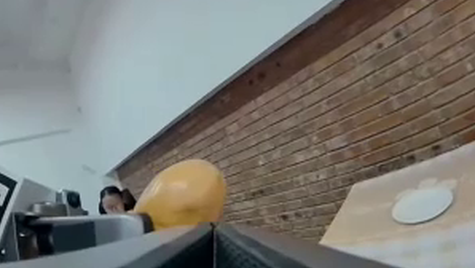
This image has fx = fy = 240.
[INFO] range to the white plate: 44.9 centimetres
